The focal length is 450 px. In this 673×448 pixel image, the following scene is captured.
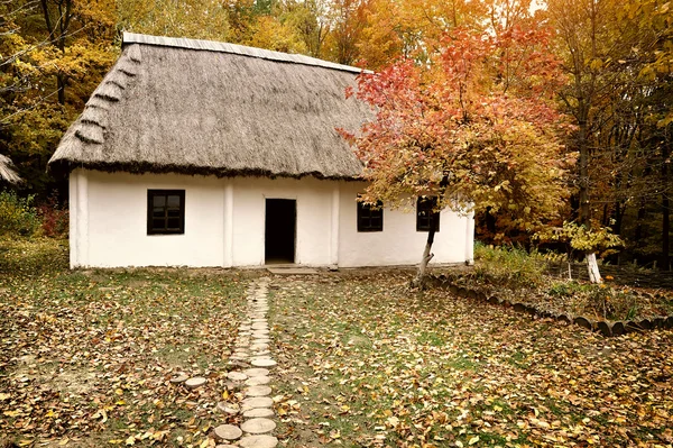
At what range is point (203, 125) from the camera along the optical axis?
12.4 m

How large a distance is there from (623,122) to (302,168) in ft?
37.0

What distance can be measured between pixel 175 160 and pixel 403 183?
19.2 feet

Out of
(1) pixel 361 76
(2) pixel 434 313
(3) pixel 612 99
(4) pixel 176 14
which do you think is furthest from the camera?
(4) pixel 176 14

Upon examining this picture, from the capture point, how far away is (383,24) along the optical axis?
21.0 m

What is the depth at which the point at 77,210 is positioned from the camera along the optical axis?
11.2m

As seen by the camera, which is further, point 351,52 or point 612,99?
point 351,52

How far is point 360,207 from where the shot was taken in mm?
13969

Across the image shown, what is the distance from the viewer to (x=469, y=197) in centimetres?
933

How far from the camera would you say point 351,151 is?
13.4 metres

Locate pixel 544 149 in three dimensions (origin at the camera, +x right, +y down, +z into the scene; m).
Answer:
(4.14, -1.47, 8.95)

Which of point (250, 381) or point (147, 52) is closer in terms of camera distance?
point (250, 381)

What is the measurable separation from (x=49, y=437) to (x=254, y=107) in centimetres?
1105

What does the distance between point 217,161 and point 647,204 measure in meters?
18.6

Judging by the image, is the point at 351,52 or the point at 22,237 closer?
the point at 22,237

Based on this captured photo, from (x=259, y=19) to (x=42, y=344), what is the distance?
73.1 ft

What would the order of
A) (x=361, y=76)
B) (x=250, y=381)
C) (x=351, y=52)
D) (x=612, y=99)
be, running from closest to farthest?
(x=250, y=381) < (x=361, y=76) < (x=612, y=99) < (x=351, y=52)

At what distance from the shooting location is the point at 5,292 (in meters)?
8.75

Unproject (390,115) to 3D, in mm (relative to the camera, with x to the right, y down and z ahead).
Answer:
(1157, -2313, 9555)

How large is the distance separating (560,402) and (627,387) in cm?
113

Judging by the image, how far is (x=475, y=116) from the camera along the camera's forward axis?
29.3 ft

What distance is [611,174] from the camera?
11.5 meters

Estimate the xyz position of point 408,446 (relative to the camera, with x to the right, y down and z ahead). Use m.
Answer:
(0.64, 1.97, 3.98)
